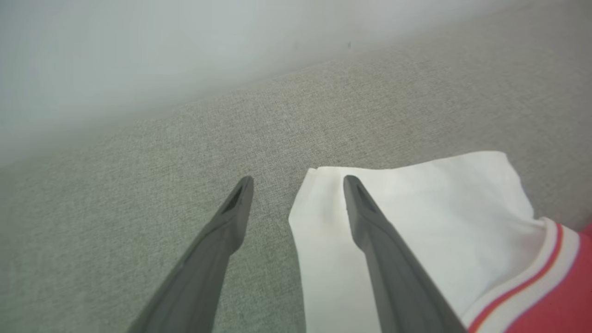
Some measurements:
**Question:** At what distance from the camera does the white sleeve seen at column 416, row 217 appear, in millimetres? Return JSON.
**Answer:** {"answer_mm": 130}

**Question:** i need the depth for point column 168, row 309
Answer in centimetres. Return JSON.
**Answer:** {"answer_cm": 5.3}

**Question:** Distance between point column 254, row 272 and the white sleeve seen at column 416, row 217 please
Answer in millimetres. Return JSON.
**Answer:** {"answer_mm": 97}

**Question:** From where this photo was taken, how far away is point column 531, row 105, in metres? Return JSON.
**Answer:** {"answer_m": 0.177}

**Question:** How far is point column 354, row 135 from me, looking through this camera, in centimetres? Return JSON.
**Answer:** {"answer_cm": 16.7}

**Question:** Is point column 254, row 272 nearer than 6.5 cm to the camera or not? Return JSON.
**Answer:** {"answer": false}

